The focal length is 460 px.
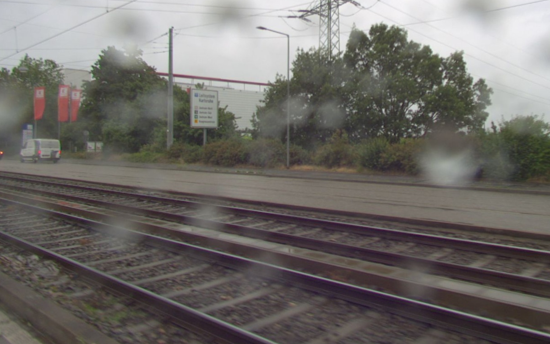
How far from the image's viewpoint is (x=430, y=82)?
104 feet

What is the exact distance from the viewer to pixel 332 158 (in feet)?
89.5

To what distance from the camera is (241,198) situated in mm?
13983

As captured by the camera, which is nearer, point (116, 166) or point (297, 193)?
point (297, 193)

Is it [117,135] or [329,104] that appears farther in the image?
[117,135]

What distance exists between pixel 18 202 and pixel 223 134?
3330 centimetres

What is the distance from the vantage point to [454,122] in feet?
100

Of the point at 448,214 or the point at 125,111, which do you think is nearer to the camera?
the point at 448,214

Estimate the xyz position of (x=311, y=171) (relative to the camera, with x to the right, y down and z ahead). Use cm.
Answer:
(227, -6, 2805)

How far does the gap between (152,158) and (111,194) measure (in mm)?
27589

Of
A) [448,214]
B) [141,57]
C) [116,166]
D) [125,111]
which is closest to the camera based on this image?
[448,214]

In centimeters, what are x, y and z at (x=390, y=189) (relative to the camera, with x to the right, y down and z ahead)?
(459, 68, 1787)

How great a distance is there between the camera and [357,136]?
3392cm

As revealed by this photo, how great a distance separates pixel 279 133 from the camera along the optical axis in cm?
3621

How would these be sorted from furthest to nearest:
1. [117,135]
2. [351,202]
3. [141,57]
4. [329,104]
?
[141,57], [117,135], [329,104], [351,202]

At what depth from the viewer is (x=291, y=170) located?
29775 millimetres

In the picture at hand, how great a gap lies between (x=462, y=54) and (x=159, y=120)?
96.5 ft

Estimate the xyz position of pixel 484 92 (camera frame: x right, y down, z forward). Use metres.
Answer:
(15.94, -5.84, 33.14)

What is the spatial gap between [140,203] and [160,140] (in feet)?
115

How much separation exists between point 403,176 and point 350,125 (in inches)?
486

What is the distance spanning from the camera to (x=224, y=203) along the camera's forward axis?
1251 centimetres

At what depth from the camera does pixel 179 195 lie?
1420 cm

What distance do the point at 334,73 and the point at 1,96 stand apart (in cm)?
5664
